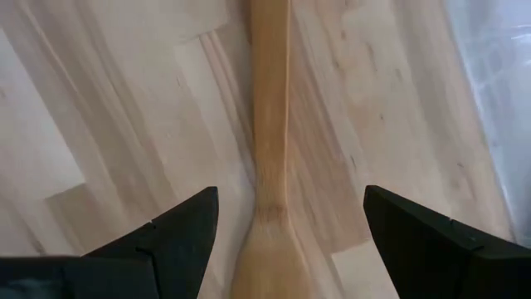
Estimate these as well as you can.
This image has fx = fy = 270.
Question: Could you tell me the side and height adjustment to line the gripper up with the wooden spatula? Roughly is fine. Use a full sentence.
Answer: The horizontal and vertical correction to target the wooden spatula is 1 cm left and 9 cm down.

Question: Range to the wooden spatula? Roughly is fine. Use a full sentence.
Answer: The camera sees the wooden spatula at a depth of 18 cm.

